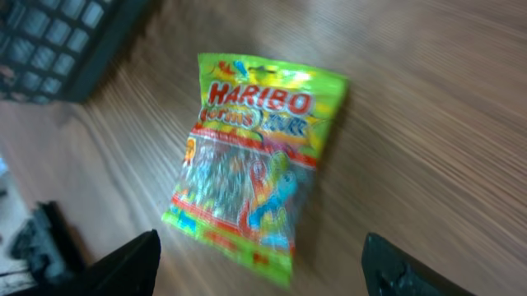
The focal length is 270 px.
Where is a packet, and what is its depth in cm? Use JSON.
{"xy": [272, 99], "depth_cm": 22.9}
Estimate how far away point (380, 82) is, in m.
0.218
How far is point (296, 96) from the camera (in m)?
0.225
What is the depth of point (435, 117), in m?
0.199
